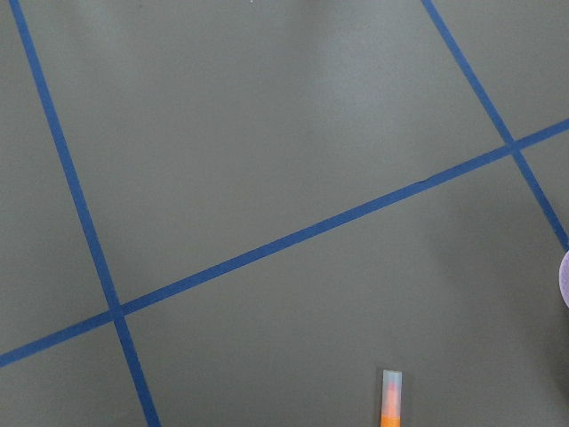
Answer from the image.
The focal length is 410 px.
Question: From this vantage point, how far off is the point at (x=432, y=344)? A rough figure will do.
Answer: 36 cm

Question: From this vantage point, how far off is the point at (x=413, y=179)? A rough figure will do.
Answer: 39 cm

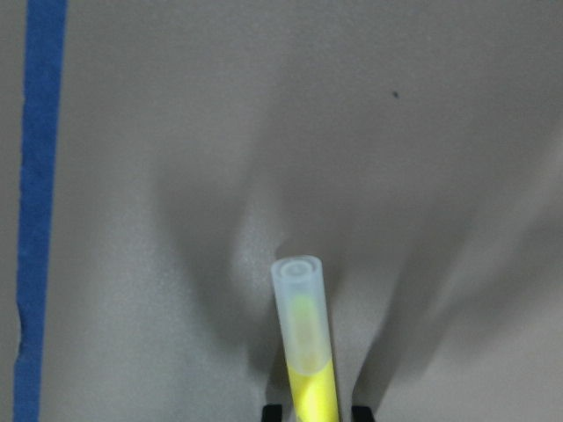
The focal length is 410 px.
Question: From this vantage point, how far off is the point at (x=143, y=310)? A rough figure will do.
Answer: 14 cm

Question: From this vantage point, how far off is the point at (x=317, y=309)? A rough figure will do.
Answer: 13 cm

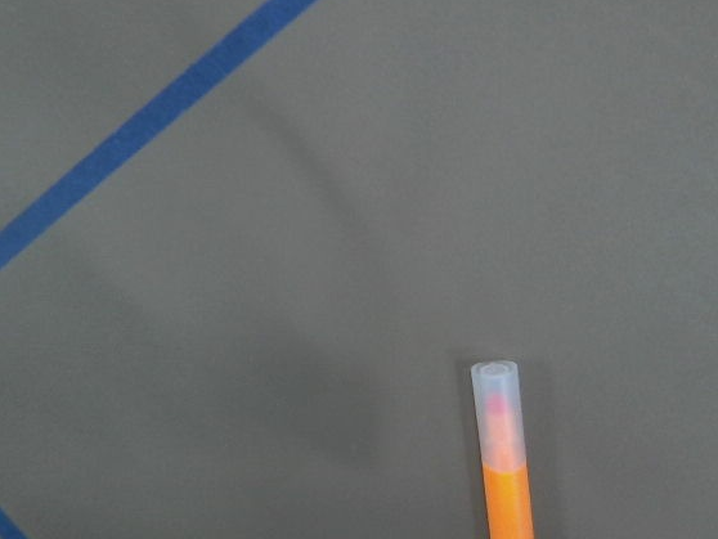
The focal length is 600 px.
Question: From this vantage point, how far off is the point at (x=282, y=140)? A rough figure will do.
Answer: 20 cm

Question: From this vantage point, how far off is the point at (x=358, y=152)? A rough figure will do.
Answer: 20 cm

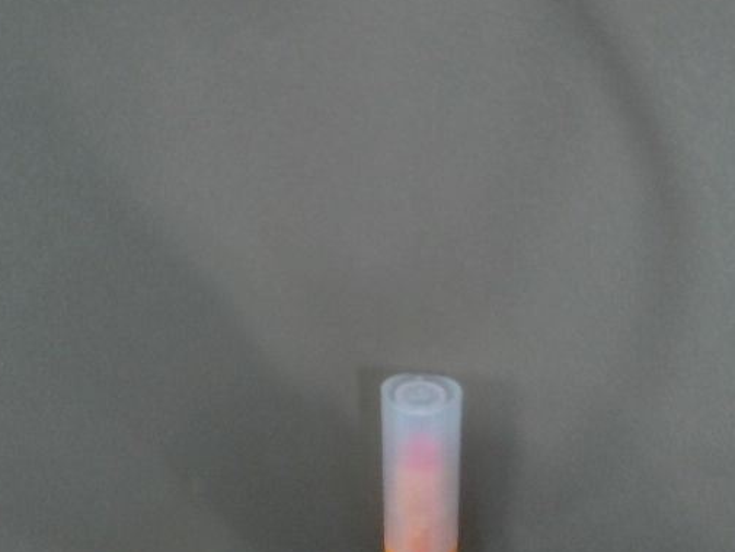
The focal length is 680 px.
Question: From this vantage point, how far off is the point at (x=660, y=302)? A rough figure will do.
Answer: 13 cm

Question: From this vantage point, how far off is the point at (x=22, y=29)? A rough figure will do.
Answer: 12 cm

